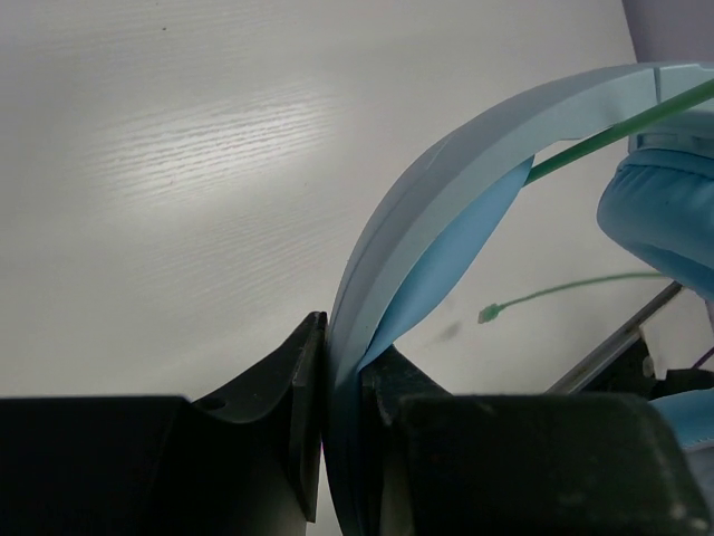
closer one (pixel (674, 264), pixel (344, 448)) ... Pixel (344, 448).
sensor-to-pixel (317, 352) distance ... 11 cm.
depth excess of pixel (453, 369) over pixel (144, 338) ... 14 cm.
